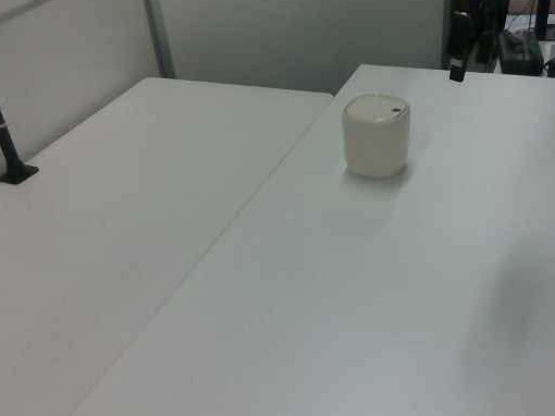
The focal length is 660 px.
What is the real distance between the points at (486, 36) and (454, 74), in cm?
10.4
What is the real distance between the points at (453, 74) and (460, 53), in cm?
4.7
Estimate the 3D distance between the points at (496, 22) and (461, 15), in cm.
9.6
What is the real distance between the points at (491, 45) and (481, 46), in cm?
1.7
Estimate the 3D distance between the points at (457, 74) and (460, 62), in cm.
1.9
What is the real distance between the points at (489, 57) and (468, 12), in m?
0.12
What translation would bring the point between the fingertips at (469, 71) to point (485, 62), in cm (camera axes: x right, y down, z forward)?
3.1, -2.0, 2.4
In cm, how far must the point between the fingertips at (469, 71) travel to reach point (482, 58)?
4.4
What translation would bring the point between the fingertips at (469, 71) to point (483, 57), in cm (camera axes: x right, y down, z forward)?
2.7, -2.8, 2.2
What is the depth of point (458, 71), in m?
0.97
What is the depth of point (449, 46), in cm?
94.8
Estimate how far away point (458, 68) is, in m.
0.97
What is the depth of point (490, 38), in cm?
102.9
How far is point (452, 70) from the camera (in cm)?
98.1
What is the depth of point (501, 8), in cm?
100.4
